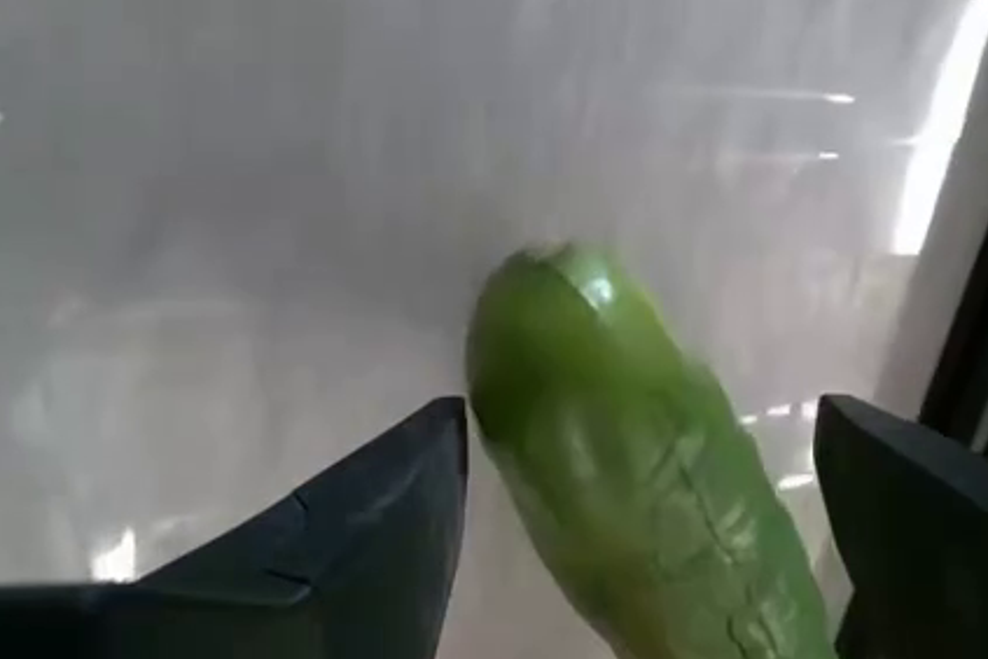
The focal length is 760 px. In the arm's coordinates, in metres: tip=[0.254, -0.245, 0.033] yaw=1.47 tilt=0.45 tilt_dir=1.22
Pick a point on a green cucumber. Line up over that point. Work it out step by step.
Green cucumber: pixel (645, 505)
Where the gripper would land: (647, 418)
Error right in the image ~ -0.003 m
Error up in the image ~ -0.013 m
Image right, in the arm's axes = (cos(yaw), sin(yaw)) = (cos(1.47), sin(1.47)) = (0.101, 0.995)
Image up, in the arm's axes = (-sin(yaw), cos(yaw)) = (-0.995, 0.101)
Move = error right * image right + error up * image up = -0.003 * (0.101, 0.995) + (-0.013) * (-0.995, 0.101) = (0.013, -0.004) m
Target = tip + move = (0.254, -0.245) + (0.013, -0.004) = (0.267, -0.249) m
Distance to move = sqrt(0.013**2 + (-0.004)**2) = 0.014 m
Lined up before the move (within 0.02 m)? 0.014 < 0.02, so yes
